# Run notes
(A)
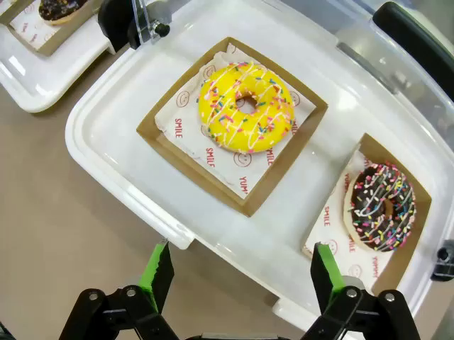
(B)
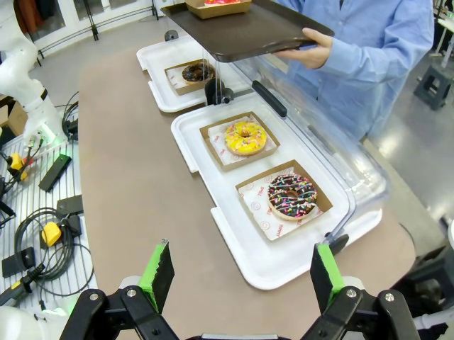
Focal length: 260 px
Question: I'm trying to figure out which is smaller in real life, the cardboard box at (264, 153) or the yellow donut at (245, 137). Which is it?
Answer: The yellow donut

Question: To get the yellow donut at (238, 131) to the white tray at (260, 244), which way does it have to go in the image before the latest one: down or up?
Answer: Down

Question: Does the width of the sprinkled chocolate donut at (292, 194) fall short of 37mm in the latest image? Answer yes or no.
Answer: No

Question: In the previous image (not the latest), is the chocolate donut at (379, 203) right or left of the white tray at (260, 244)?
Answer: Right

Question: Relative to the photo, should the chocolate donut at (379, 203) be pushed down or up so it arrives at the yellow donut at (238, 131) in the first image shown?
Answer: Up

